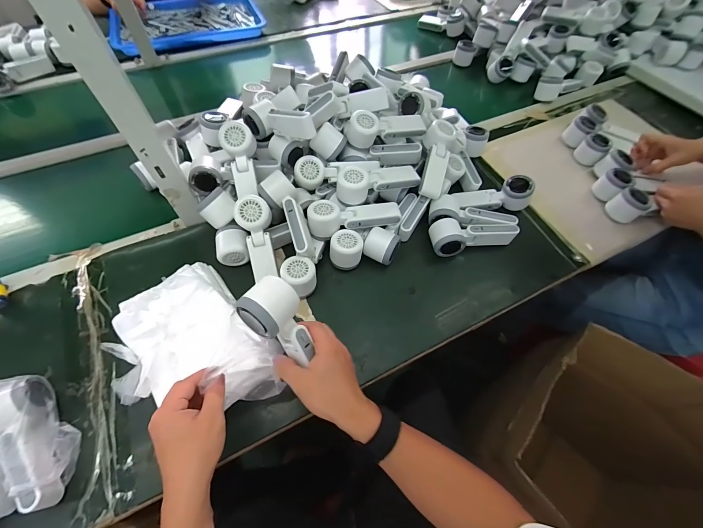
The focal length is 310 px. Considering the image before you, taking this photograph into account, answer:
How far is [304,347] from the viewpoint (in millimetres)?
368

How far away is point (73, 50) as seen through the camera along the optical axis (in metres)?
0.34

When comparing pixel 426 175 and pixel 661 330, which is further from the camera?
pixel 661 330

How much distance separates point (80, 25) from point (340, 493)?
78.8 cm

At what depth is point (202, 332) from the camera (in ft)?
1.50

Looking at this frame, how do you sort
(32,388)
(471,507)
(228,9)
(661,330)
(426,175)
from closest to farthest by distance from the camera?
(471,507) < (32,388) < (426,175) < (661,330) < (228,9)

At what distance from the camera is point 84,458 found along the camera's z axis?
408mm

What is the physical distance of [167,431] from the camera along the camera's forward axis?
313 mm

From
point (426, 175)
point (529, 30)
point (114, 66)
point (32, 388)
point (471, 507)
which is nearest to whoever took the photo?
point (471, 507)

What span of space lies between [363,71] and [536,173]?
1.519 feet

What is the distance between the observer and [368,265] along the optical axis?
0.58m

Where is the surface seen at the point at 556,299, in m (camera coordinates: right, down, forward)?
(0.556, 0.097, 0.831)

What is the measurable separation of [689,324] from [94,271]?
3.800 feet

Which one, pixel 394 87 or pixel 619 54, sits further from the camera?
pixel 619 54

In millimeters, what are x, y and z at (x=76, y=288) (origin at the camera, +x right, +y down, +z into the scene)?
(-476, 43, 531)

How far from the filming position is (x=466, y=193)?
653mm

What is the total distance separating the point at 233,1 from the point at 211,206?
3.533 ft

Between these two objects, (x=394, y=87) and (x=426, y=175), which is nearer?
(x=426, y=175)

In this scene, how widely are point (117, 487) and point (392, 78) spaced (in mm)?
884

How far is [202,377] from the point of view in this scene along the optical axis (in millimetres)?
357

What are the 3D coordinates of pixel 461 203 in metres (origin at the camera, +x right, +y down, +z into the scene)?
(0.224, -0.122, 0.623)

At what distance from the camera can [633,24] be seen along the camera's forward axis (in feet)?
2.96

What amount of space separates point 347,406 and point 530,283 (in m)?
0.41
